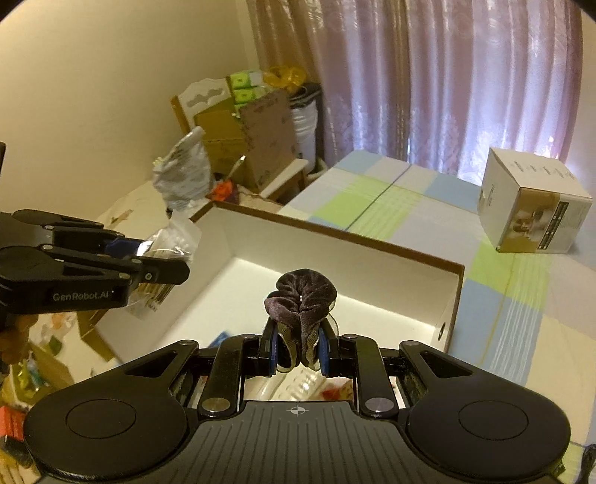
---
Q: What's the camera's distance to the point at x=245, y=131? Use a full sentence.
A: The range from the camera to the point at x=245, y=131 is 103.6 centimetres.
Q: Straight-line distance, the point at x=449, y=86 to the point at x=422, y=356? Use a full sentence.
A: The vector from the point at x=449, y=86 to the point at x=422, y=356 has a length of 143.9 centimetres.
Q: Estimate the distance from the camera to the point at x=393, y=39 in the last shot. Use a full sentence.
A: The camera depth at the point at x=393, y=39 in the last shot is 97.1 centimetres.
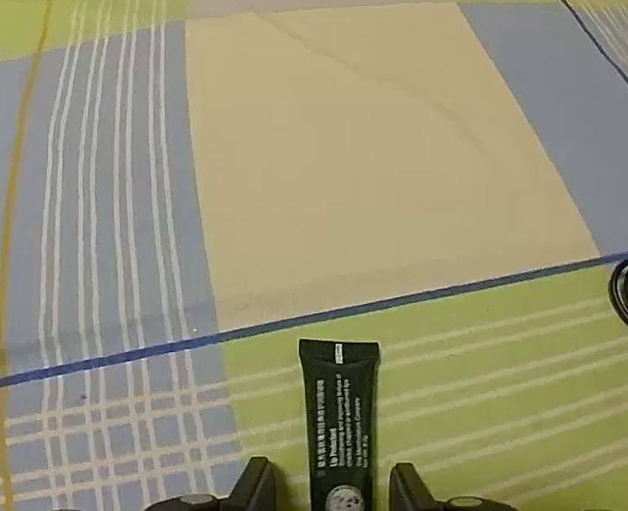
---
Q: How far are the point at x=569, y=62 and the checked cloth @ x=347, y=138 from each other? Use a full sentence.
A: The distance from the point at x=569, y=62 to the checked cloth @ x=347, y=138 is 14.1 centimetres.
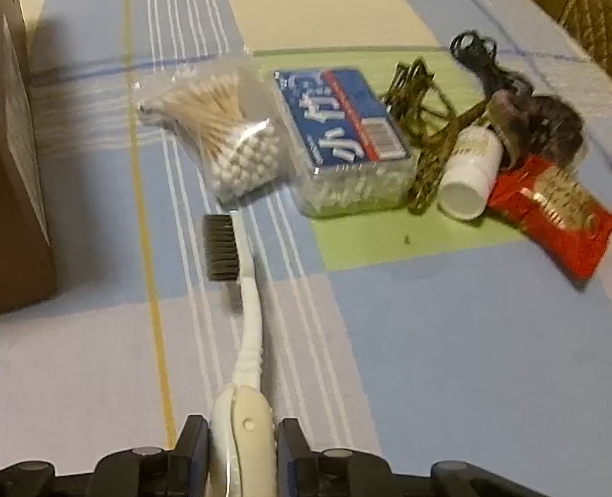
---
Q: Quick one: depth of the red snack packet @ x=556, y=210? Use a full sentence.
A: The red snack packet @ x=556, y=210 lies at roughly 24.3 centimetres from the camera.
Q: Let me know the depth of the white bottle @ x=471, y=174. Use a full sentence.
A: The range from the camera to the white bottle @ x=471, y=174 is 24.8 centimetres.
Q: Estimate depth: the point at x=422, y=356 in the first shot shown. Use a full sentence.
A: Measured from the camera, the point at x=422, y=356 in the first shot shown is 8.0 centimetres away.
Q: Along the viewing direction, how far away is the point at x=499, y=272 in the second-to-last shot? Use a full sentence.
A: The estimated depth of the point at x=499, y=272 in the second-to-last shot from the camera is 21.2 centimetres.
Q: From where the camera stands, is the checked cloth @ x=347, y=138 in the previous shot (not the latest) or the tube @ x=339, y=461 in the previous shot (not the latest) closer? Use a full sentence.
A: The nearer to the camera, of the checked cloth @ x=347, y=138 in the previous shot (not the latest) and the tube @ x=339, y=461 in the previous shot (not the latest), is the tube.
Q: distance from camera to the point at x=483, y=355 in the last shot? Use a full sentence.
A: As far as I can tell, the point at x=483, y=355 in the last shot is 21.8 centimetres from the camera.
